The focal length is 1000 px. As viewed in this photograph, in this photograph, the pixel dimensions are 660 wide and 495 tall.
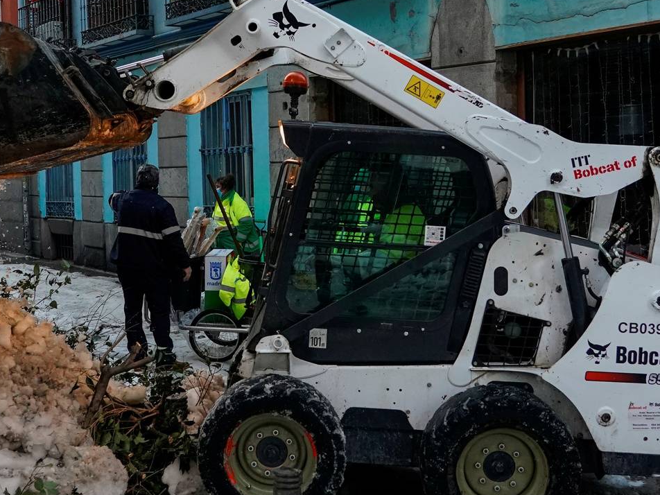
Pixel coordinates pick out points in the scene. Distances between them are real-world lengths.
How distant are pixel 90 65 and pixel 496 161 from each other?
1988mm

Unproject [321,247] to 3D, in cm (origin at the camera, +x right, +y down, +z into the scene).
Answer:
(-4, 0, 481)

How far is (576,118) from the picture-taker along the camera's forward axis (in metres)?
8.94

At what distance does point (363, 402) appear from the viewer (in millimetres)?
4828

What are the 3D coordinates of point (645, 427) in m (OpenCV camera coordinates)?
(1.41, 0.80, 4.80)

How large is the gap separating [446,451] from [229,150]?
29.6 feet

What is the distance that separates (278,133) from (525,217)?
24.4 feet

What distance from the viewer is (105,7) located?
50.6 ft

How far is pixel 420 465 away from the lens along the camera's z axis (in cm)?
474

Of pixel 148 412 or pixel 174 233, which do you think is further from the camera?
pixel 174 233

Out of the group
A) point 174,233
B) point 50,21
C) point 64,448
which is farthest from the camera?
point 50,21

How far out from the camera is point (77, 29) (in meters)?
16.6

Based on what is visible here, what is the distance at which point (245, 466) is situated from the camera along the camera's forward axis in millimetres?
4706

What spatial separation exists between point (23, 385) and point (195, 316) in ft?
15.1

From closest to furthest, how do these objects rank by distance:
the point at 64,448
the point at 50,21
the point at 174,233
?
1. the point at 64,448
2. the point at 174,233
3. the point at 50,21

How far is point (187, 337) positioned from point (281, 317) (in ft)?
16.6

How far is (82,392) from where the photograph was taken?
5071 mm

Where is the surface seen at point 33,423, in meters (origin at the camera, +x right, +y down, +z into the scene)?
(-1.42, 0.85, 4.73)

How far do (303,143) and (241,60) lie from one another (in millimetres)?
492

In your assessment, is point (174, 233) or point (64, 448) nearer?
point (64, 448)

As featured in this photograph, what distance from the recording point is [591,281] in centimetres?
506

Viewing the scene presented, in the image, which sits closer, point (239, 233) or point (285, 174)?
point (285, 174)

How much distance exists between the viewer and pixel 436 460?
15.2 ft
